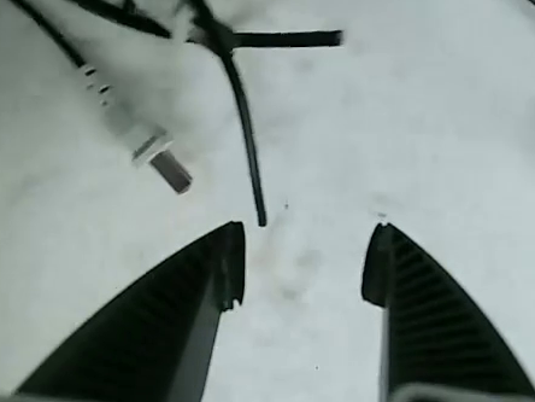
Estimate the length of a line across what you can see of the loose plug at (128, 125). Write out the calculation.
Real size ≈ 5.3 cm
Endpoints: (81, 78), (189, 186)
Size in the image = √((189 - 81)² + (186 - 78)²) = 153 px
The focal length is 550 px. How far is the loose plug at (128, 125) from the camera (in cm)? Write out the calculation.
Distance from the camera = focal length · real size / size in the image = 550 · 5.3 / 153 = 19.1 cm
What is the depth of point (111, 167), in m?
0.201
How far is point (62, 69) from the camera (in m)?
0.188
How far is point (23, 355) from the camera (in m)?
0.223
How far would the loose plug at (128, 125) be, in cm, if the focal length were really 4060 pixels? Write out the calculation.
Distance from the camera = focal length · real size / size in the image = 4060 · 5.3 / 153 = 140.6 cm
